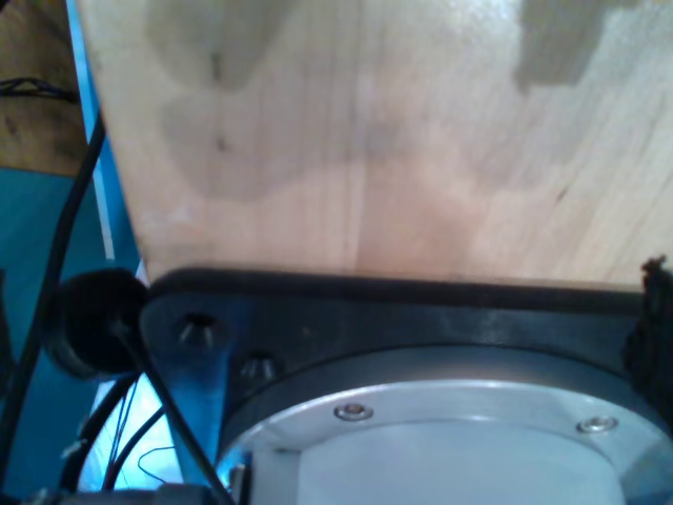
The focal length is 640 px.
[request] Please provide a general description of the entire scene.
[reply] A pale wooden surface with visible grain and shadows fills most of the upper part of the view. Below it is a dark, round-cornered plate with a silvery curved fitting that holds screws. Black cables and blue areas appear along the left side.
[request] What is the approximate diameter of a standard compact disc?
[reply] A standard compact disc is approximately 12 centimetres in diameter.
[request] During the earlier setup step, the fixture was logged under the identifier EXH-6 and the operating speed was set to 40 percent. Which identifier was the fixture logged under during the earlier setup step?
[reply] It was EXH-6.
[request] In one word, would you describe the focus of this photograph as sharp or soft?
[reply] Soft.
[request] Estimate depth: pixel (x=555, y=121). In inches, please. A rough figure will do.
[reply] 4
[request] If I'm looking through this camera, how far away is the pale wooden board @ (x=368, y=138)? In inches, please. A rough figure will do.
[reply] 4
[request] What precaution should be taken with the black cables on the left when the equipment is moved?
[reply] They should be kept clear of moving parts so that they are not snagged or pinched.
